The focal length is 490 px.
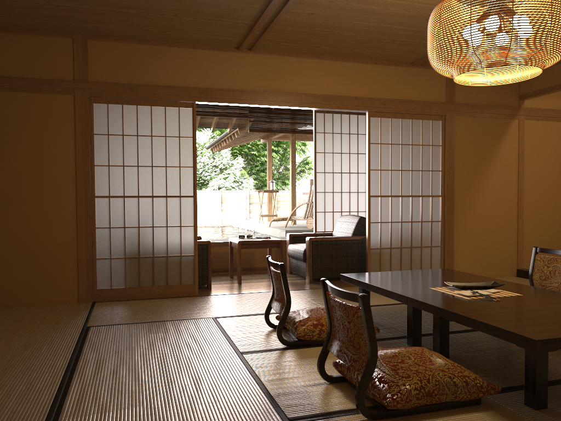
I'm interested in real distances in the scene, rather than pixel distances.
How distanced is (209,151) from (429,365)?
15424mm

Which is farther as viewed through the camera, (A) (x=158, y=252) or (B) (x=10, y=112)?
(A) (x=158, y=252)

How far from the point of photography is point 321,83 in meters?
5.20

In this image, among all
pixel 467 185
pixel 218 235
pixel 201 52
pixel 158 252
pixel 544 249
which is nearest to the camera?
pixel 544 249

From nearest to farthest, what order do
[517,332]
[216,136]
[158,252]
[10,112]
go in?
[517,332] < [10,112] < [158,252] < [216,136]

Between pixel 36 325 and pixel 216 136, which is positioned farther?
pixel 216 136

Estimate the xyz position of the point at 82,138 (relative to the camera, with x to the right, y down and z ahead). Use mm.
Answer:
(-1839, -761, 4522)

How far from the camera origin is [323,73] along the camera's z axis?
520 cm

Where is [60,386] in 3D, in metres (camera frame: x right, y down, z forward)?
(-1.13, 0.85, 2.48)

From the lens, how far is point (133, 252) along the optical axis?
26.0 ft

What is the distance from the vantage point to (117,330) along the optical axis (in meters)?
3.57

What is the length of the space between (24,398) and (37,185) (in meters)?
2.59

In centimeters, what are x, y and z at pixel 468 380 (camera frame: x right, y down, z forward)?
(85, 72, 220)

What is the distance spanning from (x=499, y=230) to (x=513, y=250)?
1.06 ft

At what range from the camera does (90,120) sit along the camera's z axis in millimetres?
4558

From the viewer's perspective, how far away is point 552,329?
2.19 meters

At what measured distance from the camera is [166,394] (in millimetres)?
2377

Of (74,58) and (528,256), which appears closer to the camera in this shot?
(74,58)

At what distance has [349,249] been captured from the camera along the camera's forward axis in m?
5.74

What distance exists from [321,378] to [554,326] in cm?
115

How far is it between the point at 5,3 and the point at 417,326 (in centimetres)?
391

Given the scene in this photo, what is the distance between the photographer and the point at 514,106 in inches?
233

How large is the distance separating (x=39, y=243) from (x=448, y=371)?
148 inches
